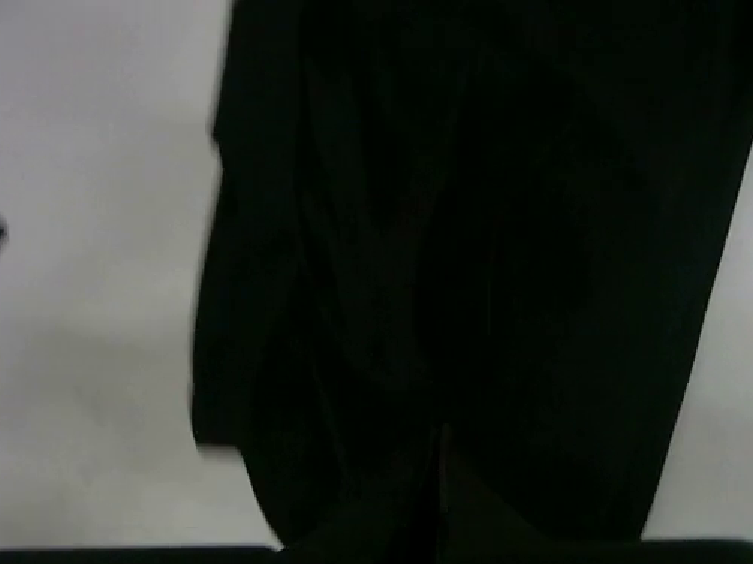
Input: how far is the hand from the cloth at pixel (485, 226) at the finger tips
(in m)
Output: That's about 0.133 metres.
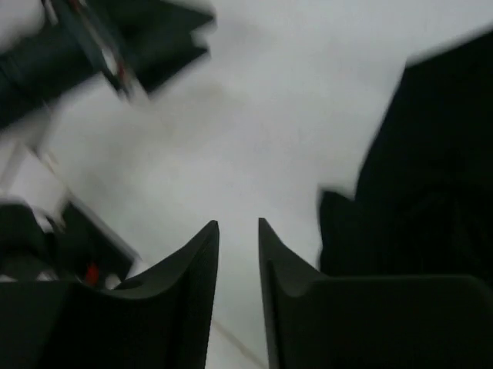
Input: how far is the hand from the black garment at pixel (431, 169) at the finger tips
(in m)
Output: That's about 0.187 metres.
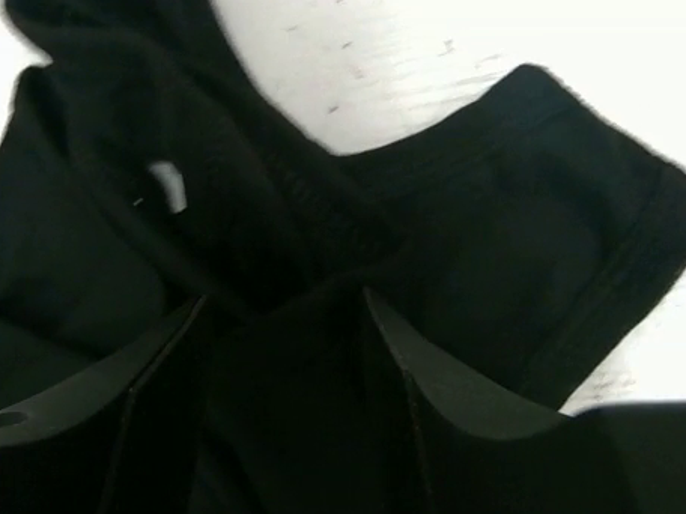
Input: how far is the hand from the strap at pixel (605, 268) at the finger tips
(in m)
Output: That's about 0.078 metres.
